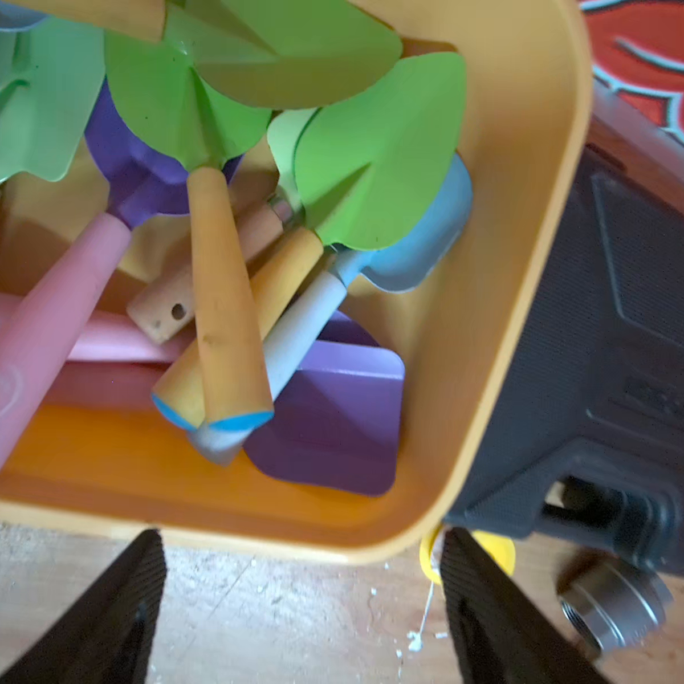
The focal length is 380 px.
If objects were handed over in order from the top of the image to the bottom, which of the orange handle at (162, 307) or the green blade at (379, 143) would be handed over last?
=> the orange handle
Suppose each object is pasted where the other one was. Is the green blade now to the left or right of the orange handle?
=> left
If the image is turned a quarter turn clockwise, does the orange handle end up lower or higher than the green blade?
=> higher
